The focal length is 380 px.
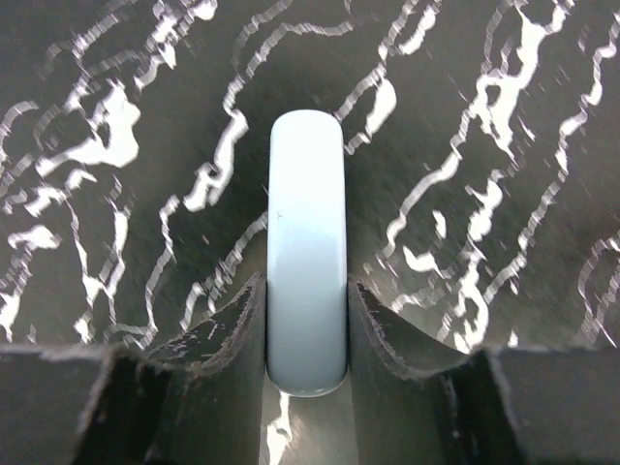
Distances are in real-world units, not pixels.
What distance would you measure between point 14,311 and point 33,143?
0.270 feet

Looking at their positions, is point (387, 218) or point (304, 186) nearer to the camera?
point (304, 186)

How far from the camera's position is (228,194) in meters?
0.184

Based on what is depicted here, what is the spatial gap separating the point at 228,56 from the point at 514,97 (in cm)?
14.2

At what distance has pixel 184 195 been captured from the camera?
18.3 cm

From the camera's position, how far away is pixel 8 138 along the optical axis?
0.598 ft

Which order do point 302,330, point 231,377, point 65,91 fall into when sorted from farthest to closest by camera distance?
point 65,91 → point 302,330 → point 231,377

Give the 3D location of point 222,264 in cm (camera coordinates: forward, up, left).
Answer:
(18.4, -1.4, 4.4)

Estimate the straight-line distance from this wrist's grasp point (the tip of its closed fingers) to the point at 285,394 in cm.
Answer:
6.9

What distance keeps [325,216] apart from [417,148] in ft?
0.254

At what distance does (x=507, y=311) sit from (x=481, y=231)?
4.2 cm

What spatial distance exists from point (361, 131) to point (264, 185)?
5.4cm

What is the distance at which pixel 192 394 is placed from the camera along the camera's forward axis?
5.2 centimetres

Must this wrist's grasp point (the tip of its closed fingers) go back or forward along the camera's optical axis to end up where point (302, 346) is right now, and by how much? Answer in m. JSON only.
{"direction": "back", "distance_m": 0.024}

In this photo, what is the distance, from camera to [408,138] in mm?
185

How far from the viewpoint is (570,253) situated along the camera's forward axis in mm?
186

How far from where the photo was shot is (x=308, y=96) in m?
0.184

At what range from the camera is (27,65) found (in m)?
0.182

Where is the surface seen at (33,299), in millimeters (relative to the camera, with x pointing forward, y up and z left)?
(183, -31, 137)

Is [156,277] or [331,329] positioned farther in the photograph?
[156,277]

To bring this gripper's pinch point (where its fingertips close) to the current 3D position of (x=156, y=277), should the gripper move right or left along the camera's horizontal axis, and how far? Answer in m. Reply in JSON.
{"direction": "left", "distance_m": 0.075}

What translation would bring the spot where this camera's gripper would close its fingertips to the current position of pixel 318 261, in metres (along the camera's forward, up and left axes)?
(-0.018, 0.011, -0.003)

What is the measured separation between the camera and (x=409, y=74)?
184mm

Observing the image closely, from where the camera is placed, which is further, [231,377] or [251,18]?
[251,18]

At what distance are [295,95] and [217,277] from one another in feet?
0.315

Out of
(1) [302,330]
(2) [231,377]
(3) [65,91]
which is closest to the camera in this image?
(2) [231,377]

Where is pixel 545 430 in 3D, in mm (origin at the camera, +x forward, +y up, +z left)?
(30, -16, -19)
